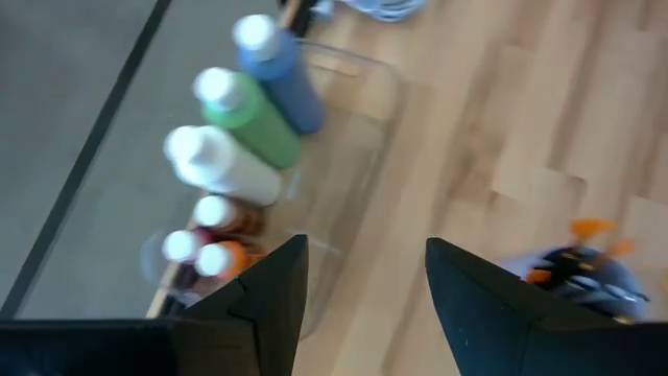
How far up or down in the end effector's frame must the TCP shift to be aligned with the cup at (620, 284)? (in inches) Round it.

down by 3 inches

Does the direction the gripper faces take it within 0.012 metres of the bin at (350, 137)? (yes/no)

no

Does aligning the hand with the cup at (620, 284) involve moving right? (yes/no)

yes

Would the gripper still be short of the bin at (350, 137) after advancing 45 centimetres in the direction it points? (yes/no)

no

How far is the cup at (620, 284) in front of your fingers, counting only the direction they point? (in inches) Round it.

about 4 inches

